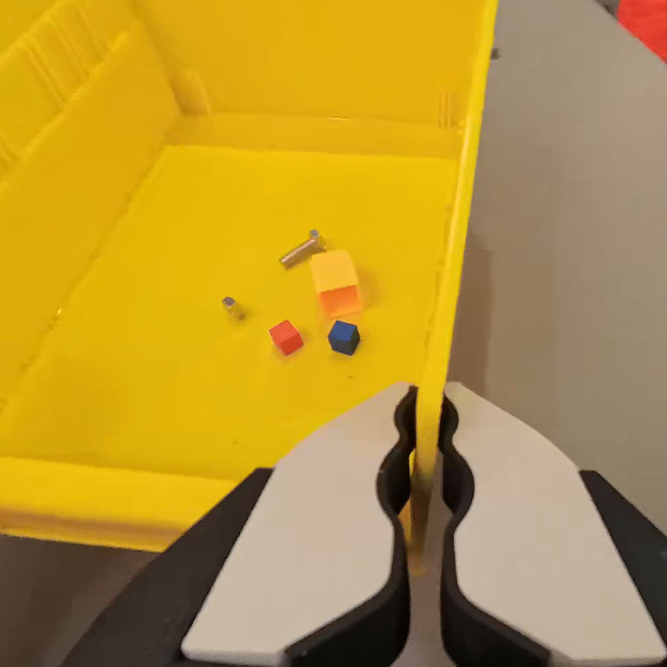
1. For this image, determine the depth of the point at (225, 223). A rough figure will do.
30 centimeters
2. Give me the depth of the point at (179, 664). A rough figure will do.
6 centimeters
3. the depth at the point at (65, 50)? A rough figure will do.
29 centimeters
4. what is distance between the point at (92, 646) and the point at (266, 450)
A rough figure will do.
14 centimeters
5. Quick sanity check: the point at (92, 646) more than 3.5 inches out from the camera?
no
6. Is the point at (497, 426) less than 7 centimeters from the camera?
no
